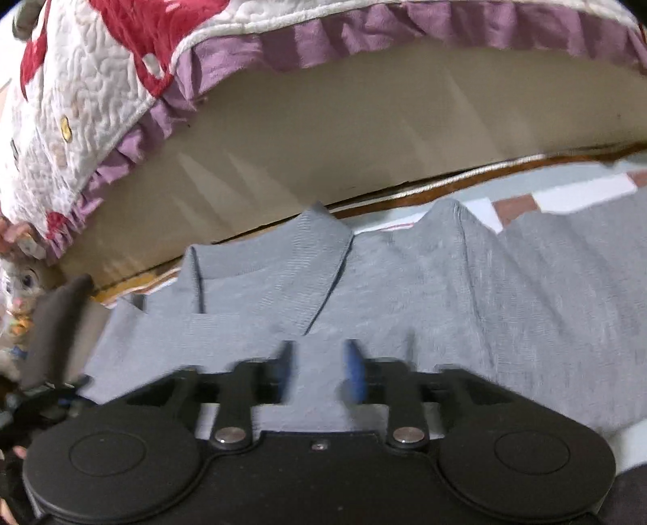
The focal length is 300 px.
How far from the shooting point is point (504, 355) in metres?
0.16

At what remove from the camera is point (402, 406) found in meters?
0.07

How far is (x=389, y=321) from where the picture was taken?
0.729 feet

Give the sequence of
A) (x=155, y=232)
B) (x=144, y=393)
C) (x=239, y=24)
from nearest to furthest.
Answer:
1. (x=144, y=393)
2. (x=239, y=24)
3. (x=155, y=232)

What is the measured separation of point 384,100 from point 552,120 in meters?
0.19

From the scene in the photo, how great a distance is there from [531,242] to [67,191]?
63.5 centimetres

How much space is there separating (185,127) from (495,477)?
40.1cm

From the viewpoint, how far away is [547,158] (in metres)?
0.25

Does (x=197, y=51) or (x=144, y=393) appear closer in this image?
(x=144, y=393)

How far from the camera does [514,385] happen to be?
148mm

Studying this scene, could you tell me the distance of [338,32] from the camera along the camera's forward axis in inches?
7.34

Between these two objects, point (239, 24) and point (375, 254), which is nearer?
point (239, 24)

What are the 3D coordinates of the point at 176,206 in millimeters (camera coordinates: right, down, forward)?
(-215, -104, 405)

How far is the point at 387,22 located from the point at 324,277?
23.7 centimetres

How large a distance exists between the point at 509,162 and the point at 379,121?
0.497 ft

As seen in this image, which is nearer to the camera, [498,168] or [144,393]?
[144,393]

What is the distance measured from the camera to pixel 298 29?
0.18 meters

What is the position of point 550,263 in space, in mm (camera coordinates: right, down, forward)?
(175, -10, 185)

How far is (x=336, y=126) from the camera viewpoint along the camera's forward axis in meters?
0.29

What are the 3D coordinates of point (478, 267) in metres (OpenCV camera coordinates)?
(0.118, -0.006, 0.209)

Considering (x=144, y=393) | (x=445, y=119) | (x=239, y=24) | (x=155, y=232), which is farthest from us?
(x=155, y=232)

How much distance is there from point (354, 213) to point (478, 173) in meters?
0.15

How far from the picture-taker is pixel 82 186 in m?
0.35
